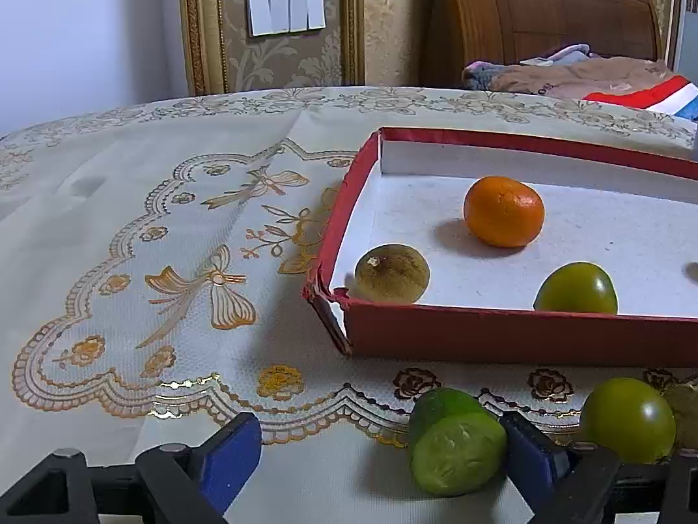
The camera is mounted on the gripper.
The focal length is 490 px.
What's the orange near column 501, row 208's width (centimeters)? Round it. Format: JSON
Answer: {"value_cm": 4}
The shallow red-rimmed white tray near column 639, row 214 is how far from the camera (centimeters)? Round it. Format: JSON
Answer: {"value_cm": 30}
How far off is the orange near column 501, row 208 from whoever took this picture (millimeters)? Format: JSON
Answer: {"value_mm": 245}
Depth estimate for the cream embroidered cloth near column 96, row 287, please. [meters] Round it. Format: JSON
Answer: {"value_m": 0.23}
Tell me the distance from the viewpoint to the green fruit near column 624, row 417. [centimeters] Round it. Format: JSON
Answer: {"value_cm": 14}
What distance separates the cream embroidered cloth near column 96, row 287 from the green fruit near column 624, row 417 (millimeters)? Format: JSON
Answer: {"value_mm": 254}
